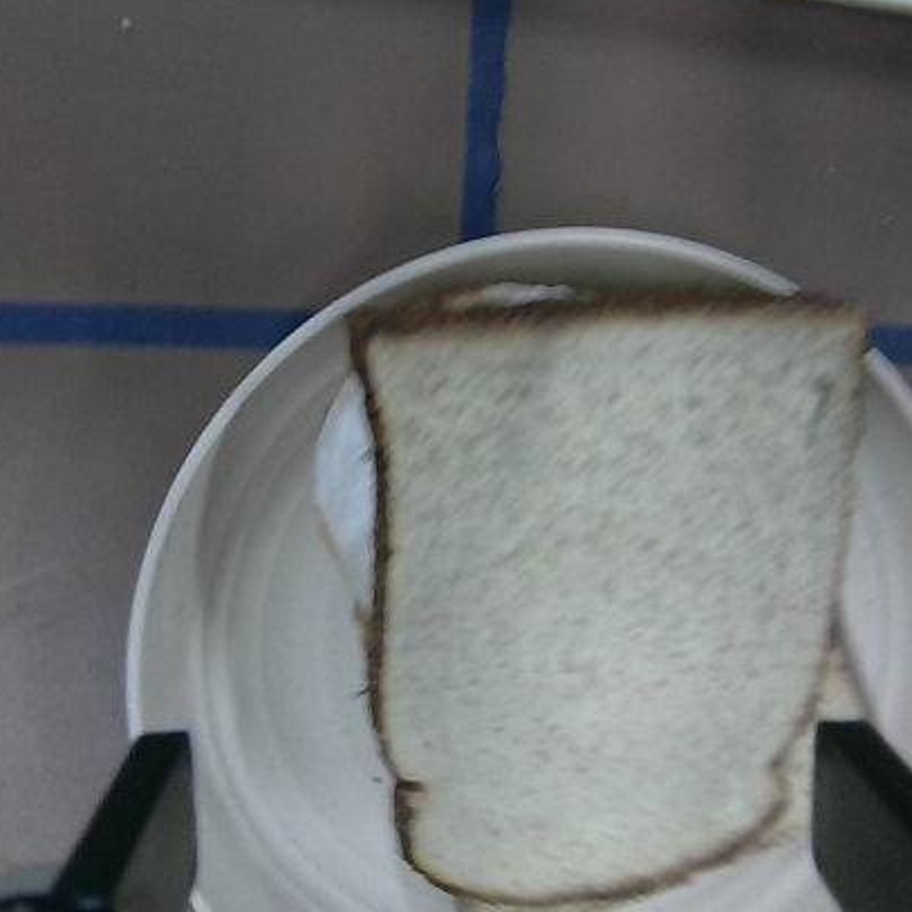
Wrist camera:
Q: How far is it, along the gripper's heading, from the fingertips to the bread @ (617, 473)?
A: roughly 5.4 centimeters
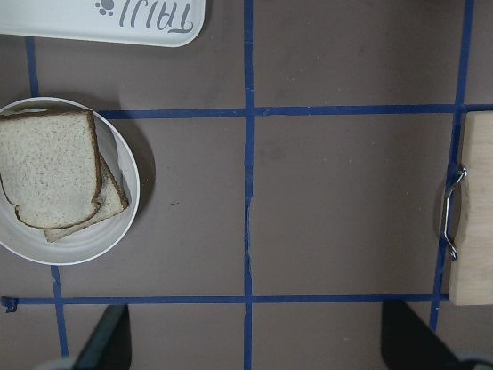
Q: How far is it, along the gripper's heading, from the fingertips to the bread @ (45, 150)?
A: roughly 29.2 centimeters
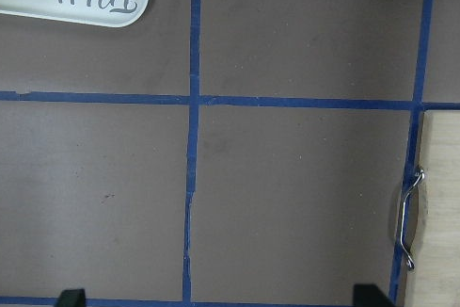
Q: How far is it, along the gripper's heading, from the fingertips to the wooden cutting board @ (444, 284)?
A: roughly 31.0 centimeters
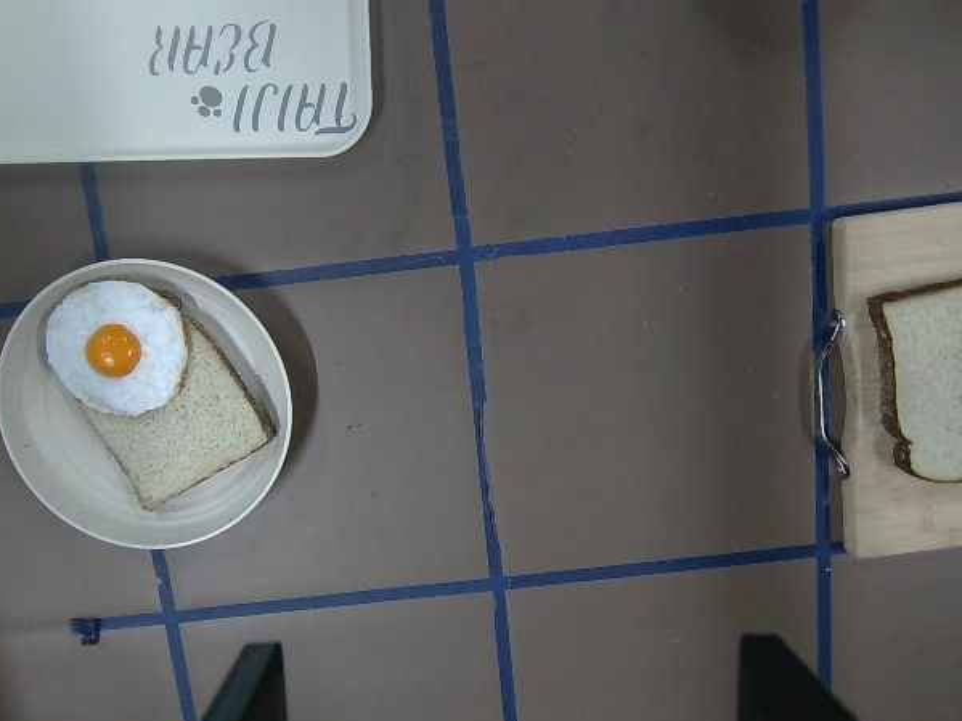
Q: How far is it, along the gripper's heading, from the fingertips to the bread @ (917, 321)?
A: roughly 33.2 centimeters
